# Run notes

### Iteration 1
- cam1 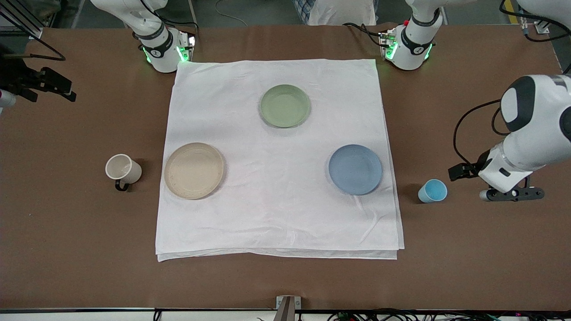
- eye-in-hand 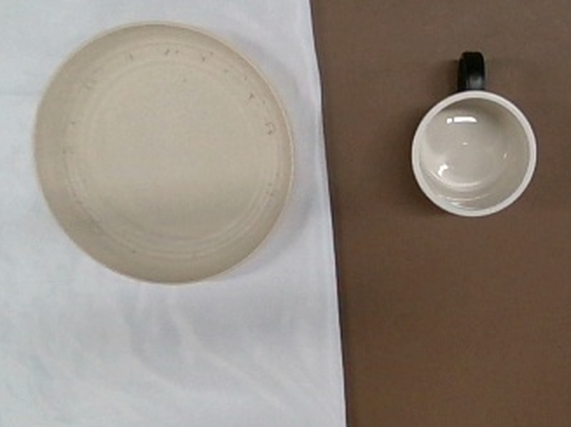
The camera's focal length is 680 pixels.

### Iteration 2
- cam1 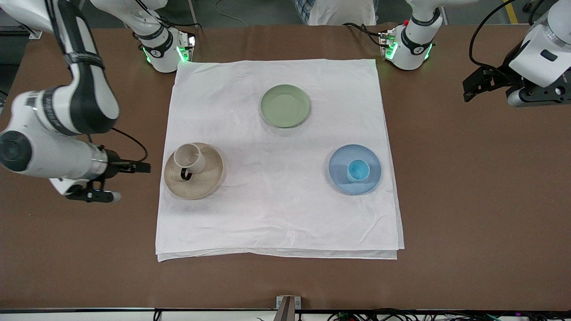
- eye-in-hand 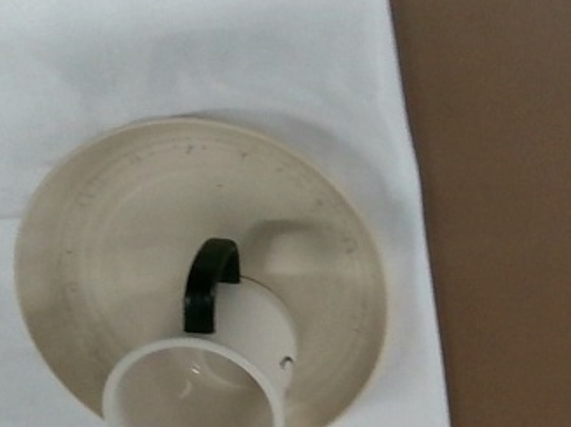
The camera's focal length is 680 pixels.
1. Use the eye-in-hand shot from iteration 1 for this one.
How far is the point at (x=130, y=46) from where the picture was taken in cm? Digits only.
60.2
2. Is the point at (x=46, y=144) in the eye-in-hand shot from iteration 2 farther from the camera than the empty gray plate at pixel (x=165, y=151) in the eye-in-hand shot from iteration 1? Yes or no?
no
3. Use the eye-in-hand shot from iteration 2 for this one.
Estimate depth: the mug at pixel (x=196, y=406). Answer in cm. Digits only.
46.1
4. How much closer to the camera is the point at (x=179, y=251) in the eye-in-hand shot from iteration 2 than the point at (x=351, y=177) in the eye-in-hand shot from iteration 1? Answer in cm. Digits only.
17.3
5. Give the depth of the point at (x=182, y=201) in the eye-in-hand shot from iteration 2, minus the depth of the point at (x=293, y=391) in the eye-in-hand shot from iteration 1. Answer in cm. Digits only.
-22.6
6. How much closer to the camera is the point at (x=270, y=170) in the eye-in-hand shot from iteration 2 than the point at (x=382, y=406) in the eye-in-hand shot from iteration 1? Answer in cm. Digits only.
23.7
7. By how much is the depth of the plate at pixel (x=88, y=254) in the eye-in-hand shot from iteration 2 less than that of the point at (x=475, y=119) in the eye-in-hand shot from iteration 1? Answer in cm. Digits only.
12.8
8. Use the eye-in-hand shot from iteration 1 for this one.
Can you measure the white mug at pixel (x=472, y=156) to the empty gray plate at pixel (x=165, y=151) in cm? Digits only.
27.1
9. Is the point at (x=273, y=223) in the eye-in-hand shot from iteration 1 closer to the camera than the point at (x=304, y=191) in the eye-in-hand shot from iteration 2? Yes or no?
no
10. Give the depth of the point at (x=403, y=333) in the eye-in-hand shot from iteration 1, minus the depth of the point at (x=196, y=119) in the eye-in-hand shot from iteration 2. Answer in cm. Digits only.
24.4
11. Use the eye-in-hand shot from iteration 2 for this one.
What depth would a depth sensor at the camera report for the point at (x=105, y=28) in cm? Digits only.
39.7
